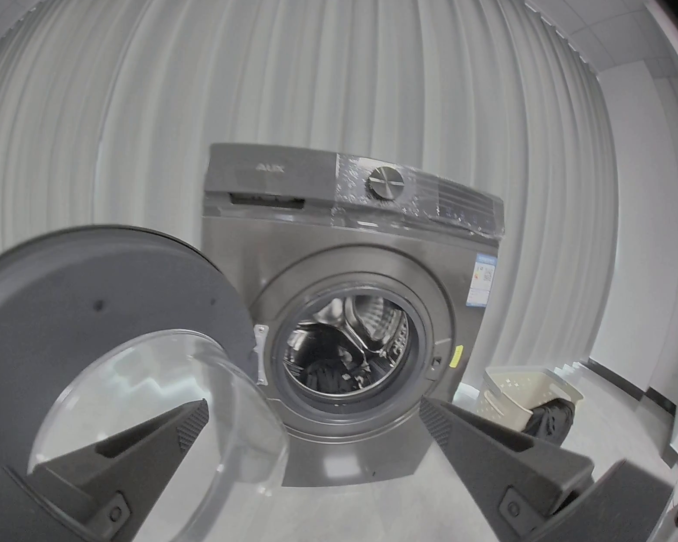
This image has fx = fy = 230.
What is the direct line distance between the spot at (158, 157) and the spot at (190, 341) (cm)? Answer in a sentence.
In the real scene, the spot at (158, 157) and the spot at (190, 341) are separated by 78.8 cm, point to point.
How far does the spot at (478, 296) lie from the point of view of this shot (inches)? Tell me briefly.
The spot at (478, 296) is at a depth of 17.9 in.
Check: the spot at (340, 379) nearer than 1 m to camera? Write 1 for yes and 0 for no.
1
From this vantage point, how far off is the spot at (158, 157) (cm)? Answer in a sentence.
Seen from the camera, the spot at (158, 157) lies at a depth of 59.0 cm.
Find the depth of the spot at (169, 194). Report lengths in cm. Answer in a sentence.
The distance from the camera to the spot at (169, 194) is 62.4 cm.
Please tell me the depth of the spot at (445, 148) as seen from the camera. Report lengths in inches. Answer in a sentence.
The spot at (445, 148) lies at roughly 33.4 in from the camera.
